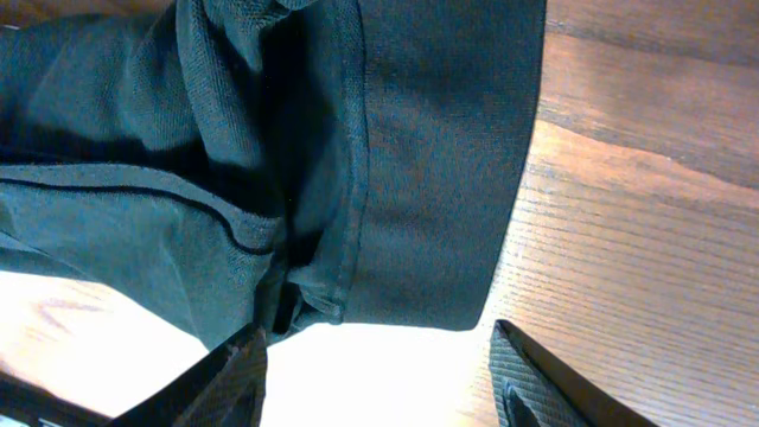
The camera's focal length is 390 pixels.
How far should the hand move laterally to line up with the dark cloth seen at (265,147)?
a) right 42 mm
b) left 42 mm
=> b) left 42 mm
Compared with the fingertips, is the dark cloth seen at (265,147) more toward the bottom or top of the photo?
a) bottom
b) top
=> b) top
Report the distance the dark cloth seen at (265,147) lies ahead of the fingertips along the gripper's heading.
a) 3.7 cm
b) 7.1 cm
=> b) 7.1 cm
